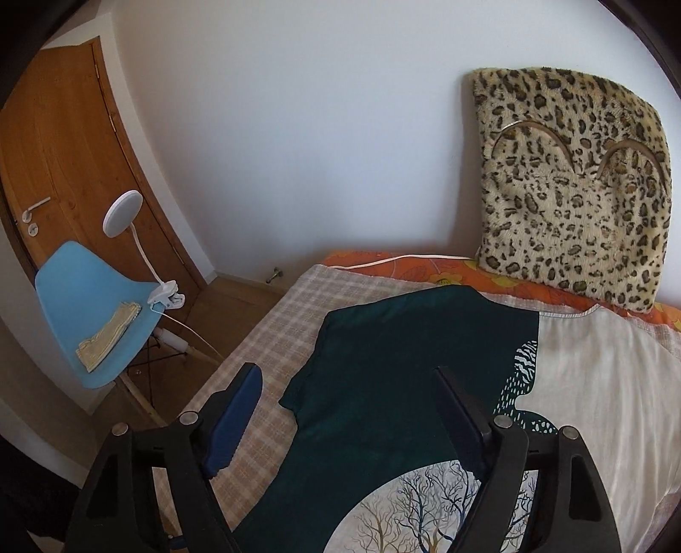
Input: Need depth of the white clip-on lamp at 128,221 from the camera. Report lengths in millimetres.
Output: 365 mm
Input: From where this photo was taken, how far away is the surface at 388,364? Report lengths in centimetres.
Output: 33.1 cm
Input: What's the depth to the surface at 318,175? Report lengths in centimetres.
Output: 62.2 cm
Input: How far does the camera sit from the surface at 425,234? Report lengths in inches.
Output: 22.4 in
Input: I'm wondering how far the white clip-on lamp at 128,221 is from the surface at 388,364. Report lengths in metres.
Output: 0.526 m
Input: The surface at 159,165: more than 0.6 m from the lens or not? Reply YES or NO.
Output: YES
